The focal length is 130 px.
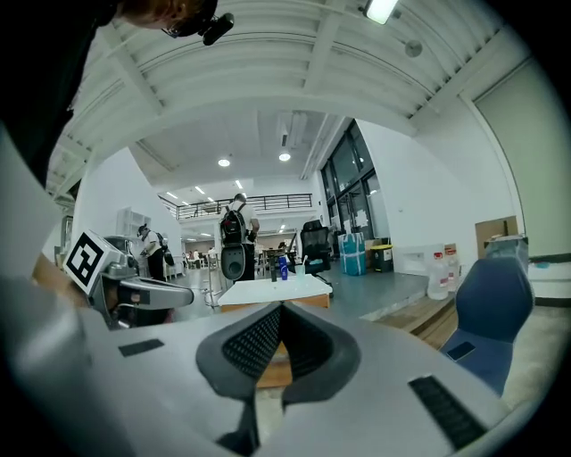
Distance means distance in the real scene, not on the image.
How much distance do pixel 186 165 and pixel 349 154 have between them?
7350 millimetres

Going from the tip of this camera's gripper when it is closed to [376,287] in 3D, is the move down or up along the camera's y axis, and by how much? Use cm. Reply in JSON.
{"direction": "down", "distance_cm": 71.8}

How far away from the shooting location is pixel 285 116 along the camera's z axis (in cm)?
381.0

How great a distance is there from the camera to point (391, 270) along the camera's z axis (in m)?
2.334

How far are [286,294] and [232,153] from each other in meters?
6.878

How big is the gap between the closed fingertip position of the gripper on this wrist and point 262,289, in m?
0.771

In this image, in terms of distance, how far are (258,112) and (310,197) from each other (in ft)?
15.136

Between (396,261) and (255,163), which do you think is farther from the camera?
(255,163)

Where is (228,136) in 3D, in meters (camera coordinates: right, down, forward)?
(-2.325, -4.028, 4.586)

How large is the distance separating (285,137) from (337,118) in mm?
1888

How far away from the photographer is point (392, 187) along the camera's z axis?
228.5 cm

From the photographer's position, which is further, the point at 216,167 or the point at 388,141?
the point at 216,167

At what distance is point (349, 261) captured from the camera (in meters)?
2.640

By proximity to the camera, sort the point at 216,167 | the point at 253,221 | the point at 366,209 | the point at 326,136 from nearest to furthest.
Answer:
the point at 253,221 → the point at 366,209 → the point at 326,136 → the point at 216,167

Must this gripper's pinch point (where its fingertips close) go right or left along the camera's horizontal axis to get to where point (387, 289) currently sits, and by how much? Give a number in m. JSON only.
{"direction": "right", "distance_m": 1.386}

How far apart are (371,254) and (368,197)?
1.792 meters

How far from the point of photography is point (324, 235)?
207.5 cm

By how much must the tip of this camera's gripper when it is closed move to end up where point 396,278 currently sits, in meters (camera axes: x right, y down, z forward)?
(1.870, 0.682, 1.727)

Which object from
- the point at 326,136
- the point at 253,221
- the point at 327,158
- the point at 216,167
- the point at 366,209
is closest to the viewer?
the point at 253,221

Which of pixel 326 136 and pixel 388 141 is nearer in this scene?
pixel 388 141

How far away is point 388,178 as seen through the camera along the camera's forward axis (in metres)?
2.330

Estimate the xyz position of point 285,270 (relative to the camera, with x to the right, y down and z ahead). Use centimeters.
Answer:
(-0.4, 27.4, 98.7)

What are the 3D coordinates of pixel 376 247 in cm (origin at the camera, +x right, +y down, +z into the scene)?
(193.3, 28.4, 253.5)

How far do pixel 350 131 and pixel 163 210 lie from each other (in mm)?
6788

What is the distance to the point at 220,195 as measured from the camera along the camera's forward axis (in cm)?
678.4

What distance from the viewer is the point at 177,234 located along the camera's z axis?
431.6 cm

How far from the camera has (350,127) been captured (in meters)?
3.555
